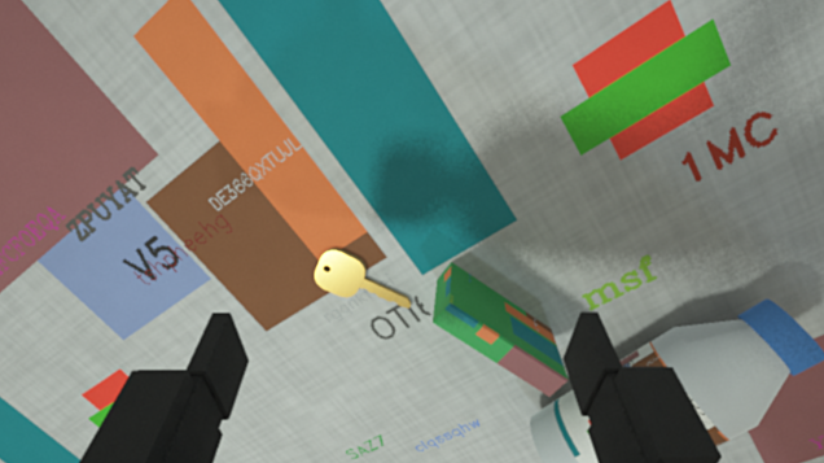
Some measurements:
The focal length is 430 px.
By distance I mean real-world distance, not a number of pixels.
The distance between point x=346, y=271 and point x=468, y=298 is 0.06 meters.
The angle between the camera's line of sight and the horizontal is 68 deg.
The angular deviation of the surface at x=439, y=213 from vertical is 90 deg.
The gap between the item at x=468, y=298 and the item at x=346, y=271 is 0.02 meters.
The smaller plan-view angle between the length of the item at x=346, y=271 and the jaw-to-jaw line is 25 deg.
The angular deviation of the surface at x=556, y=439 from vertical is 24 deg.
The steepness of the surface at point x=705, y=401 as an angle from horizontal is 29 deg.
